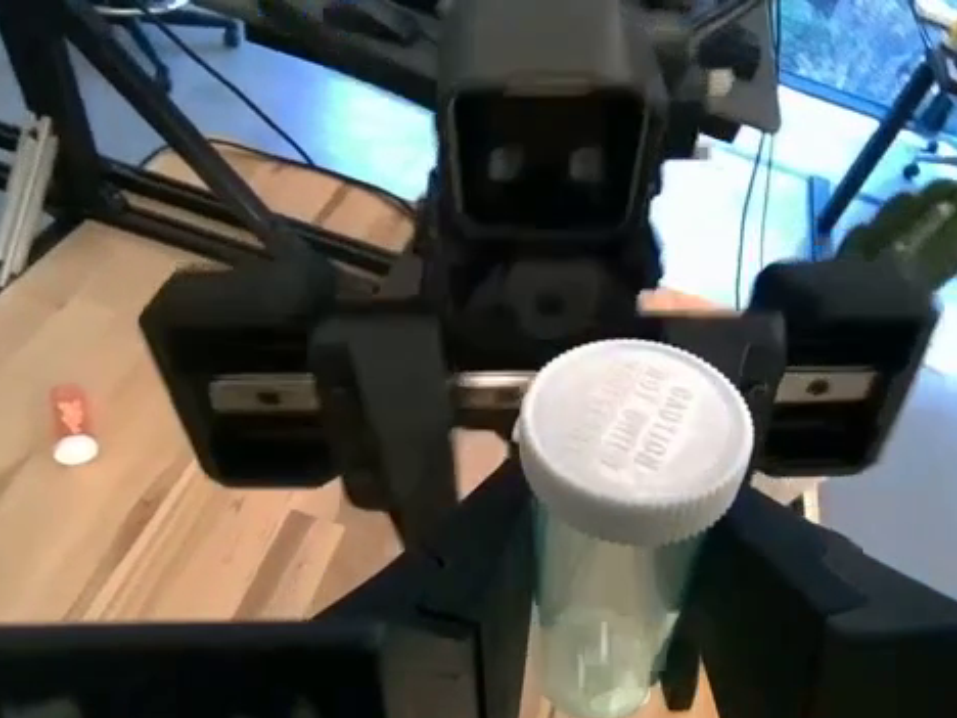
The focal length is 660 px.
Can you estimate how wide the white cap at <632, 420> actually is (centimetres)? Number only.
2.6

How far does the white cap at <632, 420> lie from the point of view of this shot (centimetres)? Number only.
7.9

